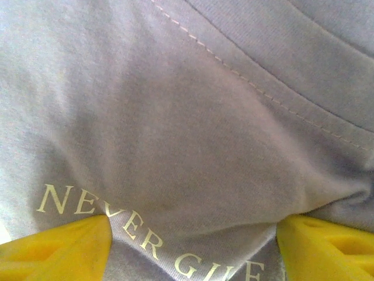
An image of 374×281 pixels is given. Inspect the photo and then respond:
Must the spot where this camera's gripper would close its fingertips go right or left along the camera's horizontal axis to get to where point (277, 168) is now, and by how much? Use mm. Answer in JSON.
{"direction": "right", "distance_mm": 28}

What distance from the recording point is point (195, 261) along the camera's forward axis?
0.291ft

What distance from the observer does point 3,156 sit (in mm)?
88

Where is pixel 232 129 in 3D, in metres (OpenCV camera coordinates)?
(0.015, -0.004, 0.077)

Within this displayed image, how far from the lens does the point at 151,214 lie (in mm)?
88

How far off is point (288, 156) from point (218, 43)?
0.145 feet

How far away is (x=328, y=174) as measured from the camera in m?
0.076

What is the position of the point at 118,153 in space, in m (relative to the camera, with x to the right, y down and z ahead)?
(-0.025, 0.004, 0.083)

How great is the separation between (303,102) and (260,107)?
1.4 centimetres

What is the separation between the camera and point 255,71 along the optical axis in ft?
0.247

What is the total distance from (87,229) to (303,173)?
0.247 ft

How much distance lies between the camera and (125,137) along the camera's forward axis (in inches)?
3.24

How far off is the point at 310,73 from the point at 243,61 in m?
0.022

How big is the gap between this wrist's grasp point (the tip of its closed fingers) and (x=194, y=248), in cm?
0.9

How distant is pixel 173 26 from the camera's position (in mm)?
78

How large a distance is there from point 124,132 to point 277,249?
0.074 m

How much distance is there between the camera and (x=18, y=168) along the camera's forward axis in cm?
8.9

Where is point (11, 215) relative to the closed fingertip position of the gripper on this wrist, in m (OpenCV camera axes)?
(-0.076, -0.003, 0.000)

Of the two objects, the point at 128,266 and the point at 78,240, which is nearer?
the point at 78,240

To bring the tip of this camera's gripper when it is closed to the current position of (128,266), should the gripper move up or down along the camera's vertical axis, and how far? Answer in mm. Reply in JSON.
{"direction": "down", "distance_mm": 18}

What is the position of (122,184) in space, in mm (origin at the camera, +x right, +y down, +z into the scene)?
(-25, 16, 85)

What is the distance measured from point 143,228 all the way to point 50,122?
56mm

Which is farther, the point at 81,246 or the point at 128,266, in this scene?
the point at 128,266

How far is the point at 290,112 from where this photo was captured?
0.246 feet
